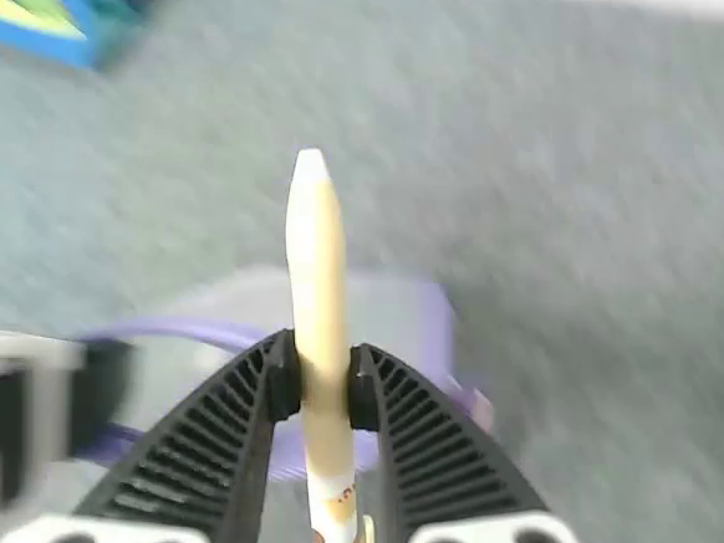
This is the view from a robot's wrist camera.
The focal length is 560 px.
[request] What's the distance from my viewpoint to the point at [311, 11] (cm)?
[reply] 50.5 cm
[request] Depth reading at the point at [631, 476] (cm)?
[reply] 29.7 cm
[request] how far the point at [631, 476] from the cream pen at [317, 265]
Report lengths in cm.
[reply] 25.8 cm
[request] How much more remote from the camera is the point at [248, 200] than the cream pen at [317, 265] (cm)?
[reply] 31.5 cm
